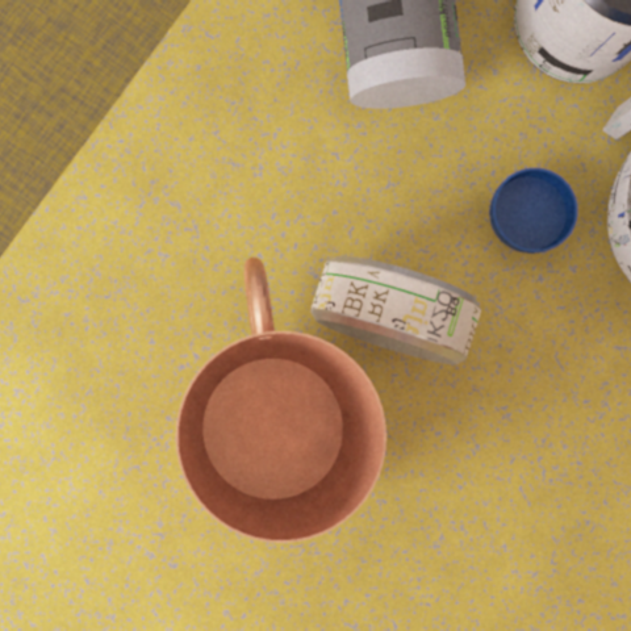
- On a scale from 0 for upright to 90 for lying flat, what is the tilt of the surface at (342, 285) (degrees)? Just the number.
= 40
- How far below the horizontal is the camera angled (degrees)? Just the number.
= 84
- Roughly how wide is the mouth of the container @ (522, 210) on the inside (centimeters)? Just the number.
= 4.4
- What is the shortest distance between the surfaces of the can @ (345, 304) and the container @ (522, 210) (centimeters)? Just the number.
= 4.4
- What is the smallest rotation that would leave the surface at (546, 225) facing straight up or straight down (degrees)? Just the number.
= 0
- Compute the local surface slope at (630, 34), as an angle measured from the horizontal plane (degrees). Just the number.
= 90
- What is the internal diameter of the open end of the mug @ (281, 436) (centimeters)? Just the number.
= 9.4
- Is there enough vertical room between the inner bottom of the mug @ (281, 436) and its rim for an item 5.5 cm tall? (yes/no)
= Yes.
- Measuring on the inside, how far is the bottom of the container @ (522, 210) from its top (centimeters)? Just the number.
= 1.4
